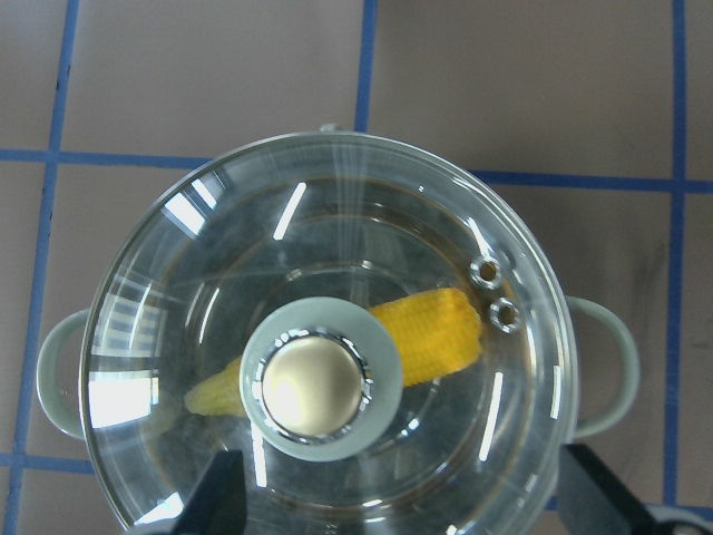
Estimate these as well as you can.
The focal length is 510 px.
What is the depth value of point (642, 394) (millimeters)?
about 366 millimetres
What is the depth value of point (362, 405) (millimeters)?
about 199 millimetres
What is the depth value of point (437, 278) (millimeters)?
about 319 millimetres
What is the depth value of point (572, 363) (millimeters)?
about 249 millimetres
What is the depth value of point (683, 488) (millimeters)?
about 359 millimetres
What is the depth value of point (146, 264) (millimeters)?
about 266 millimetres
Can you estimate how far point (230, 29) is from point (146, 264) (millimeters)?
about 230 millimetres
